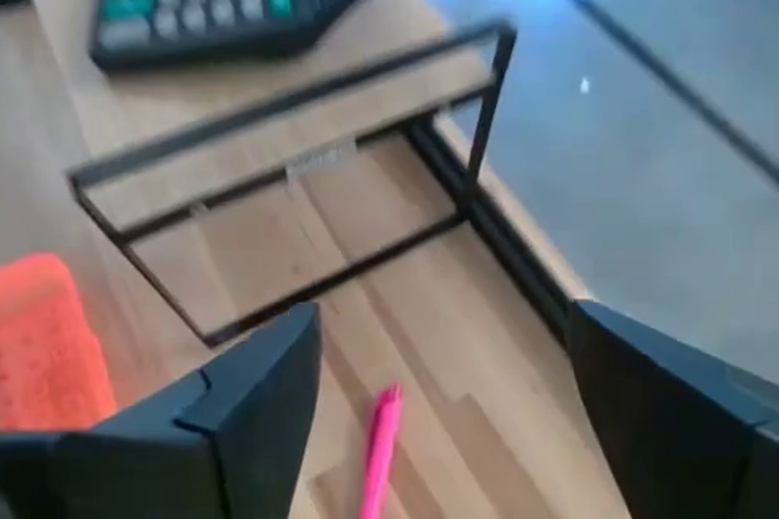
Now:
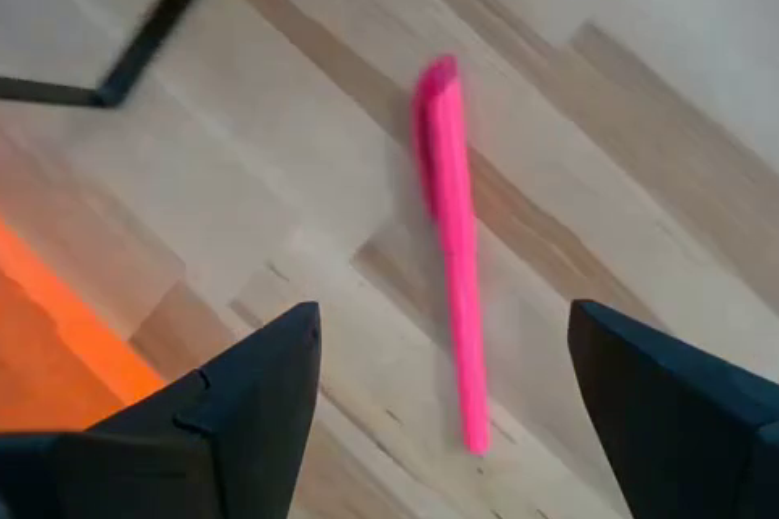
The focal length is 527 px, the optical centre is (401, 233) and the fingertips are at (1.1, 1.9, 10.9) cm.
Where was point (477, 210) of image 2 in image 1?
[390, 476]
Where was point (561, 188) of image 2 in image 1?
[439, 478]
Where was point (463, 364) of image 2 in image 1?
out of view
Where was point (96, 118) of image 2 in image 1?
[195, 348]
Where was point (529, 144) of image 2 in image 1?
[427, 447]
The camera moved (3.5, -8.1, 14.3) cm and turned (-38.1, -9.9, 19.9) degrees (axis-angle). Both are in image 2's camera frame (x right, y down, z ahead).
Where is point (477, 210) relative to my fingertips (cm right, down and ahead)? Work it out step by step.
Same point in image 1: (390, 476)
Lens distortion: small
With the camera's turn undone = (390, 476) rotated by (38.1, 9.9, -19.9) degrees = (500, 88)
Parallax in y = 88 − 210 = -122 px
Pixels from centre = 88 − 233 = -145 px
Depth = (focal length × move down − pixels from centre × move ahead) / parallax = (527 × (-8.1) − (-145) × 14.3) / (-122) = (-4268.7 − (-2073.5)) / (-122) = -2195.2 / (-122) = 18.0 cm
Right of the camera = (x − centre x) × depth / focal length = (477 − 401) × 18.0 / 527 = 2.6 cm
Down from the camera = (y − centre y) × depth / focal length = (210 − 233) × 18.0 / 527 = -0.8 cm
From the fingertips = (right, down, depth) − fingertips = (2.6, -0.8, 18.0) − (1.1, 1.9, 10.9) = (1.5, -2.7, 7.1) cm
Would the fingertips close on that exact spot? no
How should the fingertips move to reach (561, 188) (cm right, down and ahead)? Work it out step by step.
Same point in image 1: (439, 478)
Lens distortion: small
With the camera's turn undone = (439, 478) rotated by (38.1, 9.9, -19.9) degrees = (548, 74)
Parallax in y = 74 − 188 = -114 px
Pixels from centre = 74 − 233 = -159 px
Depth = (focal length × move down − pixels from centre × move ahead) / parallax = (527 × (-8.1) − (-159) × 14.3) / (-114) = (-4268.7 − (-2273.7)) / (-114) = -1995 / (-114) = 17.5 cm
Right of the camera = (x − centre x) × depth / focal length = (561 − 401) × 17.5 / 527 = 5.3 cm
Down from the camera = (y − centre y) × depth / focal length = (188 − 233) × 17.5 / 527 = -1.5 cm
From the fingertips = (right, down, depth) − fingertips = (5.3, -1.5, 17.5) − (1.1, 1.9, 10.9) = (4.2, -3.4, 6.6) cm
Would the fingertips close on that exact spot? no
